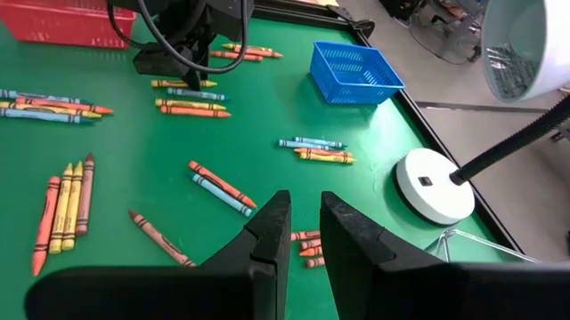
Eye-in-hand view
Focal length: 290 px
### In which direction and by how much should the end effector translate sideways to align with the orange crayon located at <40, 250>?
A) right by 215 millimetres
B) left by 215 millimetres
B)

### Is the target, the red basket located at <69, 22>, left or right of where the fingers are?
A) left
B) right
A)

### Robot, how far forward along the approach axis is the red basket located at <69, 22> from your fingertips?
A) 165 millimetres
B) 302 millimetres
B)

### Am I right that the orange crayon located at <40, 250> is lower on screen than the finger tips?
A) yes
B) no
A)

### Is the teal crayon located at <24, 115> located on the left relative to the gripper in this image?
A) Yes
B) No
A)

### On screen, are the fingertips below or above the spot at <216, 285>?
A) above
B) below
A)

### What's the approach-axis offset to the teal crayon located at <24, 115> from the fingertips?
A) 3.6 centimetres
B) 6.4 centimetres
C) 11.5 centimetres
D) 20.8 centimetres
D)

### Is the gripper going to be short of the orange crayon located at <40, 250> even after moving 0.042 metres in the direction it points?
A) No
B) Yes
B)

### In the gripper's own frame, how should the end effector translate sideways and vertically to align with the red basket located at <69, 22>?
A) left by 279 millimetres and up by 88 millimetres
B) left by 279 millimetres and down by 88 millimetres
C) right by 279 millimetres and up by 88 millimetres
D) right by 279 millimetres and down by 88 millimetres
A)

